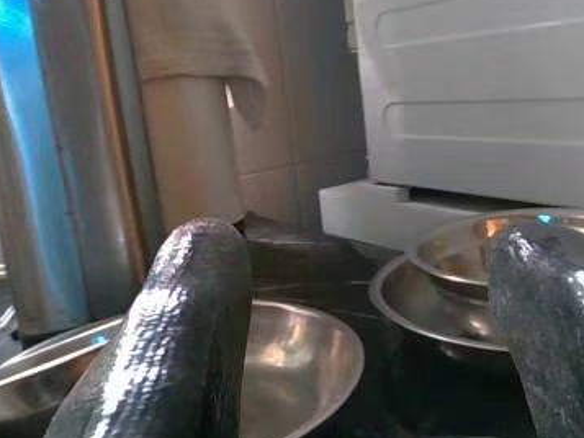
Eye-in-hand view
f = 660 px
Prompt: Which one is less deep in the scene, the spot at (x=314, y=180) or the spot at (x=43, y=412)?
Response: the spot at (x=43, y=412)

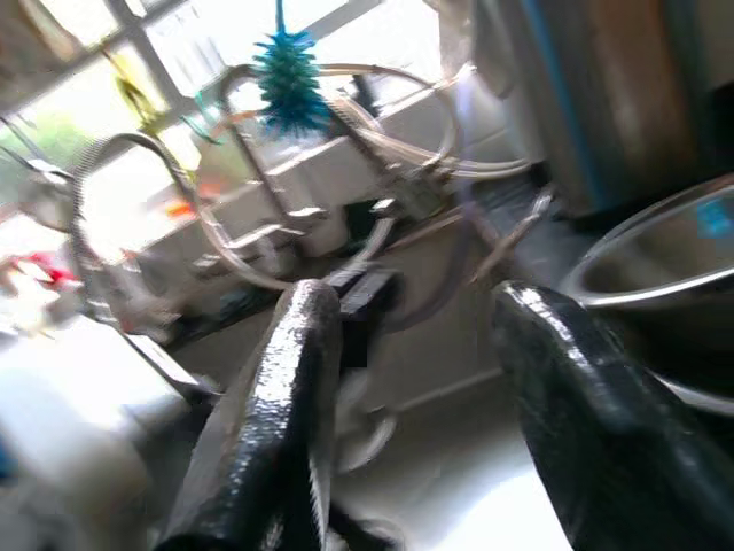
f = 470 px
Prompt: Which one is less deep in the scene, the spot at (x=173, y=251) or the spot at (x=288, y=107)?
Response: the spot at (x=288, y=107)

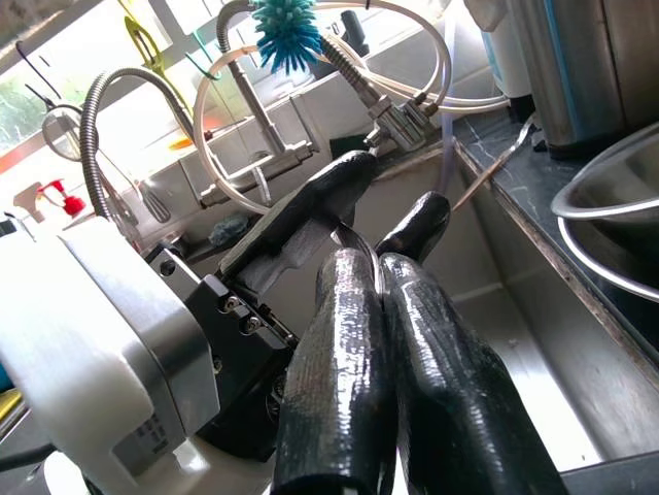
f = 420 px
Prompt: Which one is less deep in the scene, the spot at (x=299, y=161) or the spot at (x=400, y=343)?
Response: the spot at (x=400, y=343)

